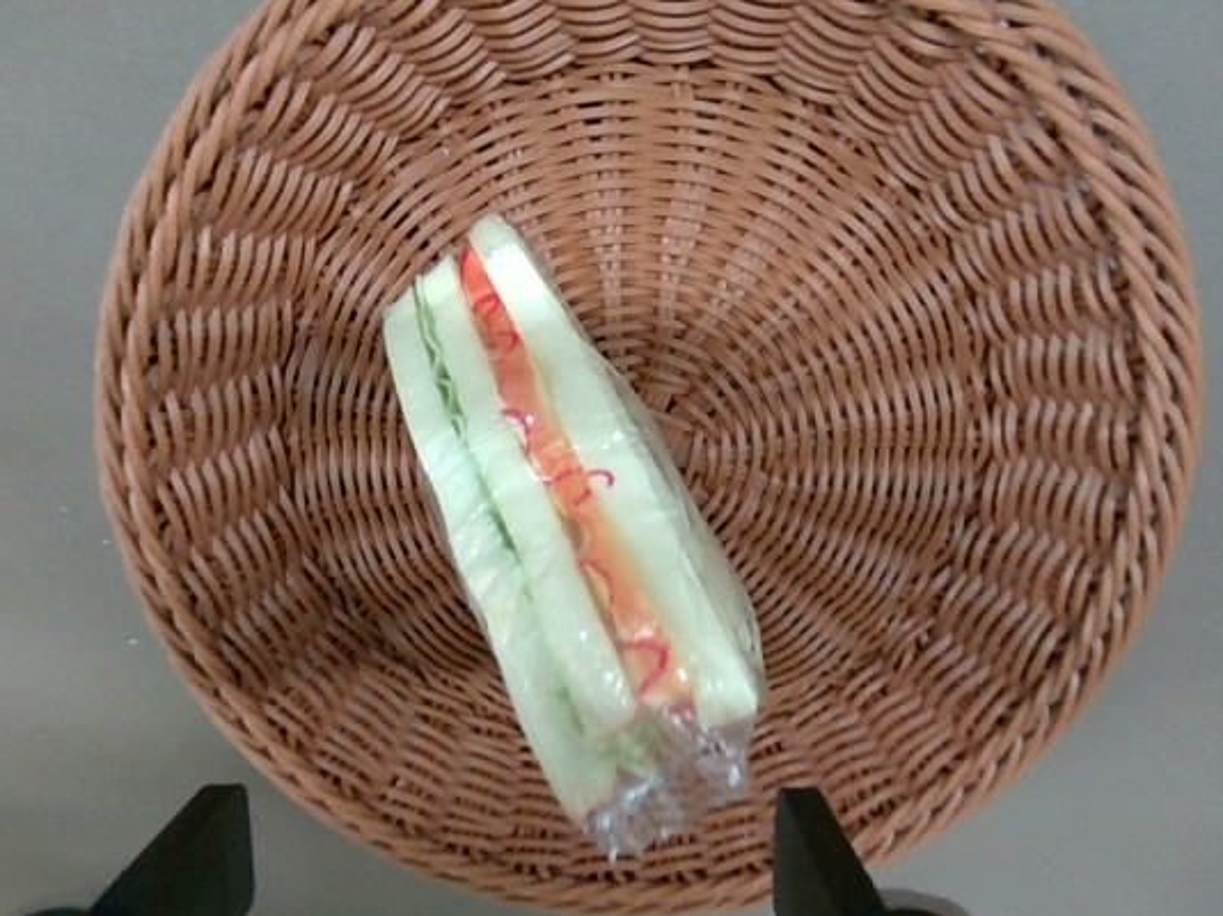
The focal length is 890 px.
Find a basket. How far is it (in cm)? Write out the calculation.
Position in the image: (846, 200)
Edge pixels: (99, 435), (1196, 435)
Apparent size = 1196 - 99 = 1097 px
Real size ≈ 29.0 cm
Distance = focal length * real size / apparent size = 890 * 29.0 / 1097 = 23.5 cm
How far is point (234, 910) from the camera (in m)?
0.142
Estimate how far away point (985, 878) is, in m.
0.348
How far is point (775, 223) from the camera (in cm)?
25.7
